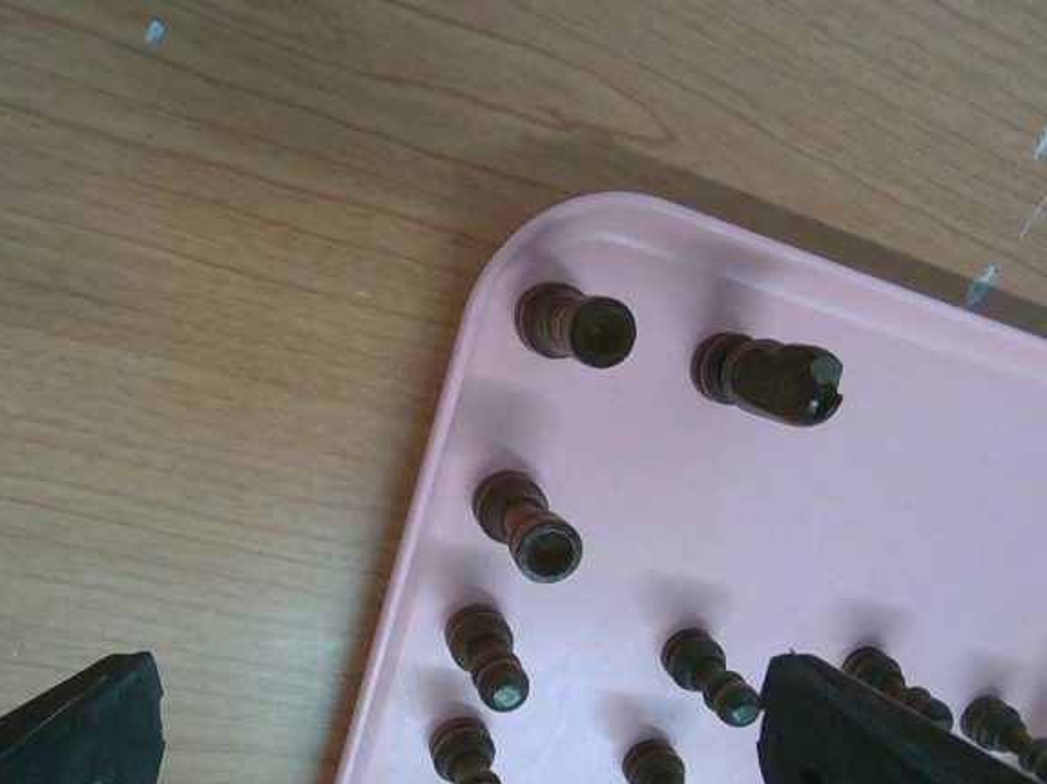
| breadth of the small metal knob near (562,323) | 1.2 centimeters |
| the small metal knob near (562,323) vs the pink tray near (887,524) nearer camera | The small metal knob |
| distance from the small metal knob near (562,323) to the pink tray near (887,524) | 12.6 centimeters |
